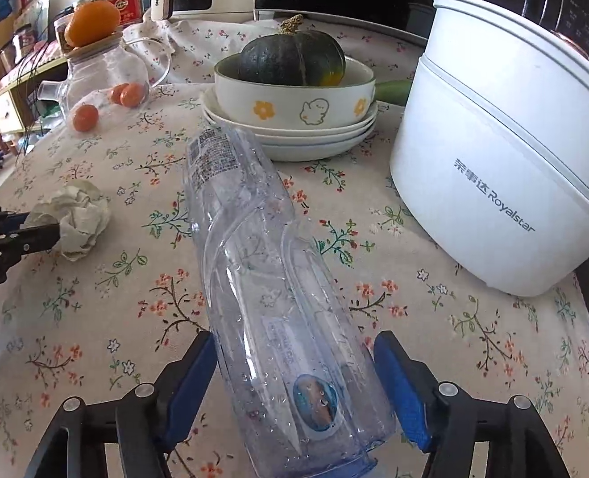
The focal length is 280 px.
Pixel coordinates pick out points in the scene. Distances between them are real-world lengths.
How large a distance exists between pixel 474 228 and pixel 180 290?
0.20 meters

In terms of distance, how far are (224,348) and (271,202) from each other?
73mm

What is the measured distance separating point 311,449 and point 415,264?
0.501 ft

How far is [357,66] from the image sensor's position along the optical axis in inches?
9.23

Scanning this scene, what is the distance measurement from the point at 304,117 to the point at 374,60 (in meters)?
0.21

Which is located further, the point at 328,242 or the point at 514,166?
the point at 328,242

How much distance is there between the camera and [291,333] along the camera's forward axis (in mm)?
93

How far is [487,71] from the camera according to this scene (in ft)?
0.33

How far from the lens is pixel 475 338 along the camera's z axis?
15.4cm

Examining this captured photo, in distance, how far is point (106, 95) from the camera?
1.136ft

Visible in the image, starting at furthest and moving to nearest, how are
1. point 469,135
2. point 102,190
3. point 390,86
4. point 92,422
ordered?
point 390,86, point 102,190, point 469,135, point 92,422

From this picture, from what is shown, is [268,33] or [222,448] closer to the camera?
[222,448]

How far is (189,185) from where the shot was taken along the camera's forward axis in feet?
0.52

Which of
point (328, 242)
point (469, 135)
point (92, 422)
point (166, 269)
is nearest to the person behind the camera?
point (92, 422)

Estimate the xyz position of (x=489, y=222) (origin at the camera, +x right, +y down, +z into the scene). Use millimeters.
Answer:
(123, -13, 143)

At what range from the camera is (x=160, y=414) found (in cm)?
6.0

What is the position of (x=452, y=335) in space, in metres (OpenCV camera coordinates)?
(0.107, 0.063, 0.154)

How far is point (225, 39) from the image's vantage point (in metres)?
0.34

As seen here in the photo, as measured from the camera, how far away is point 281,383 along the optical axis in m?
0.08

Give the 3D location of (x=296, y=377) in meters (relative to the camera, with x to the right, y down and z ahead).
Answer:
(0.000, 0.046, 0.083)

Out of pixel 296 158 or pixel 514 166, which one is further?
pixel 296 158

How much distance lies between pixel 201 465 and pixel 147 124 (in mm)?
350

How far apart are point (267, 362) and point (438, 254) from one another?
0.541 feet
